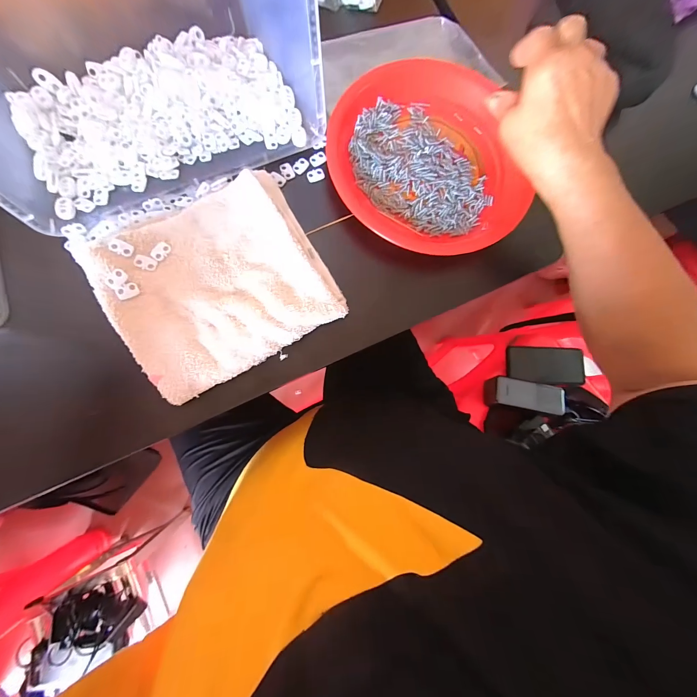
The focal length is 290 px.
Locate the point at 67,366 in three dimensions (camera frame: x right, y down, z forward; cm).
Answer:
(-45.6, 2.9, 47.9)

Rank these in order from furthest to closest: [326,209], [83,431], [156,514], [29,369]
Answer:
[156,514]
[83,431]
[29,369]
[326,209]

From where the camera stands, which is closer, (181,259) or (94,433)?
(181,259)

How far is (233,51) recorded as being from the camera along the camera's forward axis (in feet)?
1.048

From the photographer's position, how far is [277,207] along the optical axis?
0.988ft

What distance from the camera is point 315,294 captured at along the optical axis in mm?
289

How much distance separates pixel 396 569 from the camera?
0.560 feet

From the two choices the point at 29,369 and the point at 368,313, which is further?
the point at 29,369

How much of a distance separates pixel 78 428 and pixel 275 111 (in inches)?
23.48

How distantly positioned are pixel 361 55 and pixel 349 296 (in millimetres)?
284

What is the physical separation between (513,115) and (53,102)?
0.446 meters

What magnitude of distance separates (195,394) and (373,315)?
187 millimetres

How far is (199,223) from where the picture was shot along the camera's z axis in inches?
11.66

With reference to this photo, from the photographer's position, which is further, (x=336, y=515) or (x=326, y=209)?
(x=326, y=209)

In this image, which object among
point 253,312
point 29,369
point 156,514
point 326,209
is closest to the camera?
point 253,312

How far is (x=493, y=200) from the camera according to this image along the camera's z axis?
34.0 cm

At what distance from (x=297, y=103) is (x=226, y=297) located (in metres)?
0.228

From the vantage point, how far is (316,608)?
6.67 inches

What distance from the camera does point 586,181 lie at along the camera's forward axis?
0.251m

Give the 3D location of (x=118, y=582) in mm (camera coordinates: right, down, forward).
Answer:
(-486, 493, 623)

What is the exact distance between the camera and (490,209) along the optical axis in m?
0.337

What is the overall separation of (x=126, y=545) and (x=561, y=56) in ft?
4.473

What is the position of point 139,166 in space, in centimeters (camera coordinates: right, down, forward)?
(-21.1, -18.4, 29.8)
